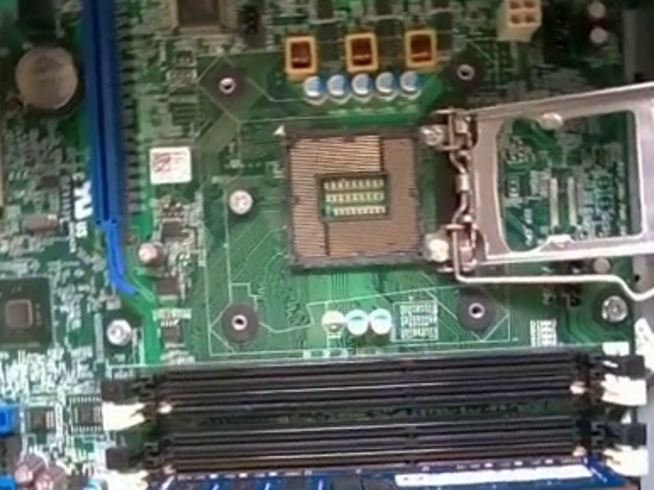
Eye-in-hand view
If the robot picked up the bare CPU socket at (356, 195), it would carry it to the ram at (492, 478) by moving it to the right in the frame.
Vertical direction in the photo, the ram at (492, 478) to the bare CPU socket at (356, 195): up.
